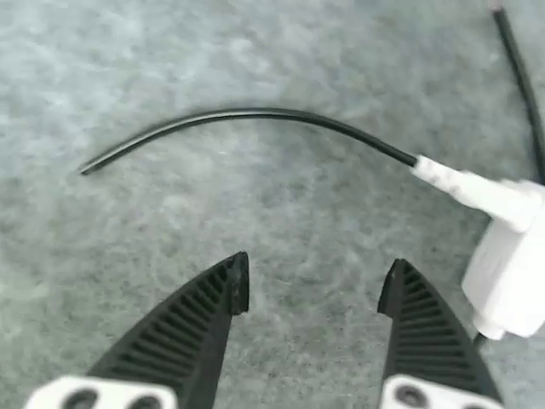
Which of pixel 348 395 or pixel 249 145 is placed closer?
pixel 249 145

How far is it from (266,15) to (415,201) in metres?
0.088

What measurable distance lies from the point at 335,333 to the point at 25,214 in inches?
5.18

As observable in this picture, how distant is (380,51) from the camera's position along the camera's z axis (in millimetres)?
138

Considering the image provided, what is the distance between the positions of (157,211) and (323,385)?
0.101 metres

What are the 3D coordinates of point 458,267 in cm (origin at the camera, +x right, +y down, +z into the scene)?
(7.1, 2.5, 15.5)

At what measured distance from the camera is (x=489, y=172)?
0.485ft

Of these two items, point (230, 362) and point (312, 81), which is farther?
point (230, 362)

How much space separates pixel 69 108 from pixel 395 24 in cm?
12.1

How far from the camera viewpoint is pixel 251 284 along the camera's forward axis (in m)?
0.155

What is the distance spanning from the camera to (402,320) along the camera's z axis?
0.099 metres

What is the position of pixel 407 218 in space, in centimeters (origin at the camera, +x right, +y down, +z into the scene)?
(5.0, 0.5, 15.1)

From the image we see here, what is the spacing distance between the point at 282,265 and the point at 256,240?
1.4cm

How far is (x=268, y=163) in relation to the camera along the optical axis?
0.145 m

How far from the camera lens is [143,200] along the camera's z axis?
14.8 centimetres

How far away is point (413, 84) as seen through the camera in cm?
14.1

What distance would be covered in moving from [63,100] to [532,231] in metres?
0.167

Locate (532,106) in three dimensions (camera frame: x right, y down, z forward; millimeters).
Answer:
(93, -36, 142)

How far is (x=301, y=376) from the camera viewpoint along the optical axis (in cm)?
16.4

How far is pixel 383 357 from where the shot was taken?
0.534ft

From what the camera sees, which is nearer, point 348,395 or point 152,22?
point 152,22
